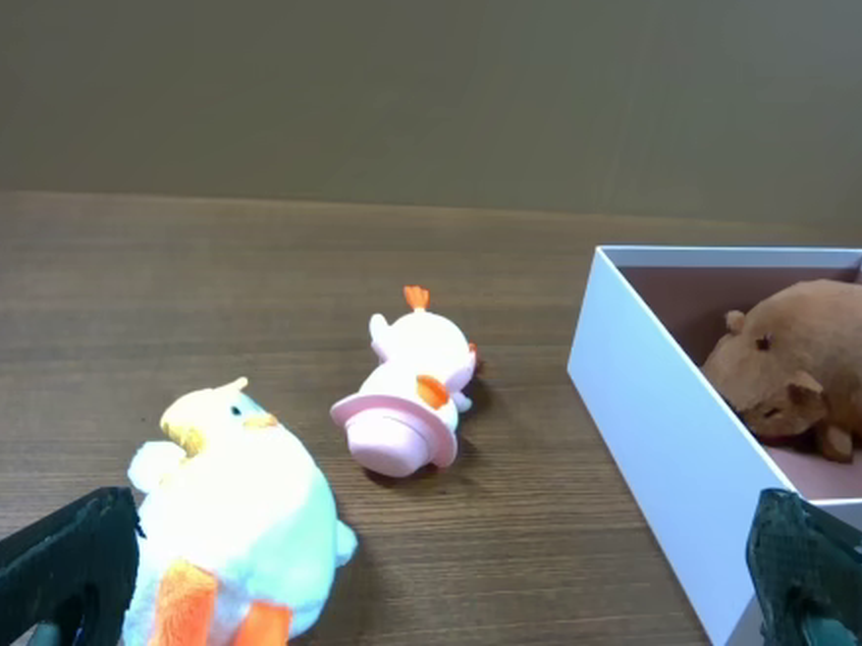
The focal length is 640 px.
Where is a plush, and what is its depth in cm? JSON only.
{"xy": [819, 356], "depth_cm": 32.6}
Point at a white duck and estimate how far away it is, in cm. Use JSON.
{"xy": [240, 509], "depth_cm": 21.6}
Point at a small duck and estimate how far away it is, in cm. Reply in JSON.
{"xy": [407, 397], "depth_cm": 29.8}
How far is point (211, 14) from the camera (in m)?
0.523
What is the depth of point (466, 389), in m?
0.391
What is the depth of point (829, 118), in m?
0.630
